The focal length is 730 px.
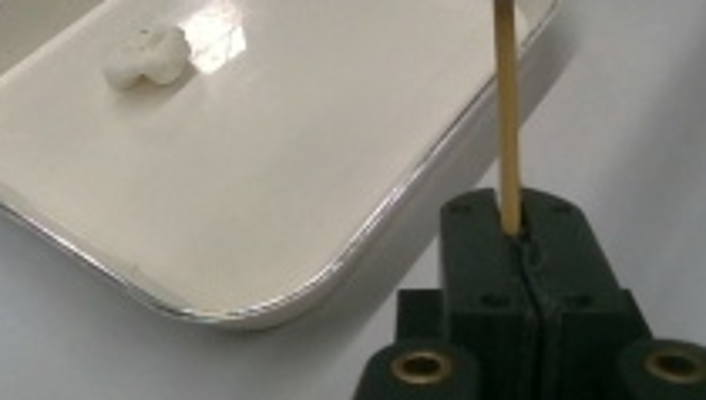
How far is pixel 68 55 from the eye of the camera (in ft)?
0.784

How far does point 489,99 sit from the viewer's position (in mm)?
184

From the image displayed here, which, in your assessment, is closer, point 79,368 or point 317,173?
point 79,368

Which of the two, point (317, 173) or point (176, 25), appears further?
point (176, 25)

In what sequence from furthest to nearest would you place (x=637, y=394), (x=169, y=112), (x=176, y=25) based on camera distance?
(x=176, y=25)
(x=169, y=112)
(x=637, y=394)

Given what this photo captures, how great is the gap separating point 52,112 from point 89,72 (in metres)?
0.018

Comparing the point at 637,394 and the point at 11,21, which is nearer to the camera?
the point at 637,394

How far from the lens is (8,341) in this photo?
17.8 cm

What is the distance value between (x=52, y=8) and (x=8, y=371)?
0.123 meters

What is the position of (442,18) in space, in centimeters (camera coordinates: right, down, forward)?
(2.8, -5.6, 22.5)

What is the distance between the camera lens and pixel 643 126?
0.189 meters

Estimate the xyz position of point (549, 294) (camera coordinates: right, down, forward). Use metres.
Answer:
(0.022, 0.011, 0.081)

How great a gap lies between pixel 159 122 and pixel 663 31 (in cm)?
15.0

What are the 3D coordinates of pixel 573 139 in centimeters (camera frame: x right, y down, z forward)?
(5.9, -1.6, 19.0)

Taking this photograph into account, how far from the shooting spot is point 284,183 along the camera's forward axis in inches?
7.60

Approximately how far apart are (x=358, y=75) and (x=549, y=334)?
0.147 m

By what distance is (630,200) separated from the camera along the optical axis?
0.175 m

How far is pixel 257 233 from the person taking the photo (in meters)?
0.184

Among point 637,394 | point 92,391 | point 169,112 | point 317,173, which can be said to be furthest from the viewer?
point 169,112

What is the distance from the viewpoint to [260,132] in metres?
0.205

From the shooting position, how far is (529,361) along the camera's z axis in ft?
0.256

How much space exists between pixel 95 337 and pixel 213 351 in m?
0.029

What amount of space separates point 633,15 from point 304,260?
12.8 cm
